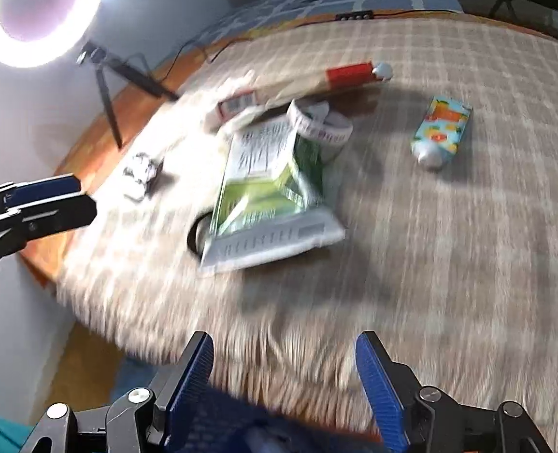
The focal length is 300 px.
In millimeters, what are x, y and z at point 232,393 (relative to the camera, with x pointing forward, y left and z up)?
(161, 30, -102)

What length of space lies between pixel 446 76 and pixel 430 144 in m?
0.141

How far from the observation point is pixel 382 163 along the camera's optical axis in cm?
21.2

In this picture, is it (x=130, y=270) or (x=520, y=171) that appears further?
(x=130, y=270)

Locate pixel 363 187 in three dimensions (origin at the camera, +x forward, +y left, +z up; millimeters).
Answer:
(206, -60, 28)

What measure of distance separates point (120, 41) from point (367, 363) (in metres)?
1.186

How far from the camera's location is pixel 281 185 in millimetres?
194

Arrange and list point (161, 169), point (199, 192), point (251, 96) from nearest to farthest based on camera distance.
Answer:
point (251, 96), point (199, 192), point (161, 169)

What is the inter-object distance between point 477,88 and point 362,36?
0.209m

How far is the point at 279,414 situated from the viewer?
5.70 inches

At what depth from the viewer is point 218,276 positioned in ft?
0.691

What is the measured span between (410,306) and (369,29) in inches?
16.73

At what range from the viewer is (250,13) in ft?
2.933

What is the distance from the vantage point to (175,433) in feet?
0.205

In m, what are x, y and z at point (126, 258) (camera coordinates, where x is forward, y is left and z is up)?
(0.267, 0.152, -0.028)

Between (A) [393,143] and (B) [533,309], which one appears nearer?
(B) [533,309]

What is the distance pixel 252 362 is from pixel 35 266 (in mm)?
497

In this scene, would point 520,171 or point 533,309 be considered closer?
point 533,309

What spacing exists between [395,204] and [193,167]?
0.206 meters

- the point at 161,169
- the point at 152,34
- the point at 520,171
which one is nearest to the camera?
the point at 520,171

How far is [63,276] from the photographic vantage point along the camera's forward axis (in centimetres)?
31.3

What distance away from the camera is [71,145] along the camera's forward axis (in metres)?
0.741

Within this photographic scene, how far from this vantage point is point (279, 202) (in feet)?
0.603
